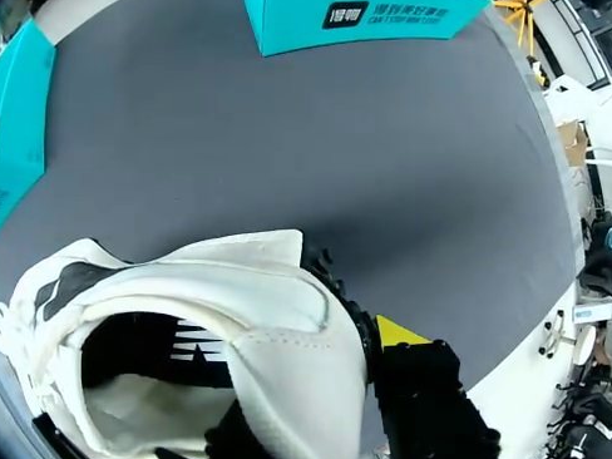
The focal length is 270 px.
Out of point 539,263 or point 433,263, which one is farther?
point 539,263

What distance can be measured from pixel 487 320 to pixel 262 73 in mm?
544

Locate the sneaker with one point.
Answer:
[184, 326]

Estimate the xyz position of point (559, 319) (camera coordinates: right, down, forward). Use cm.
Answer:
(205.5, 80.5, 132.7)

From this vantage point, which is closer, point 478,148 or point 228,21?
point 228,21

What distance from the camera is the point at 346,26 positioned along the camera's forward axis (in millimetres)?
290

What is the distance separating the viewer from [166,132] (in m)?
0.302

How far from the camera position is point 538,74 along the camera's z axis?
3.379 ft

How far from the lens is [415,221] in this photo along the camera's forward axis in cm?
34.7

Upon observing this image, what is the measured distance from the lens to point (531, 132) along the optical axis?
1.274 ft

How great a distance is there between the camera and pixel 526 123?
38.7 centimetres

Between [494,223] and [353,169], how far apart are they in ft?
0.895

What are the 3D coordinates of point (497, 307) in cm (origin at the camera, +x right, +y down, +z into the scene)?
(33.9, 15.0, 37.1)

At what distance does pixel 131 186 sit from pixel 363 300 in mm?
350

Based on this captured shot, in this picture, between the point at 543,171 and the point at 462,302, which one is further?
the point at 543,171

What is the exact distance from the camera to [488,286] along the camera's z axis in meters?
0.368

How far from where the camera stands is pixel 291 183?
1.066ft

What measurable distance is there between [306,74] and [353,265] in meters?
0.271
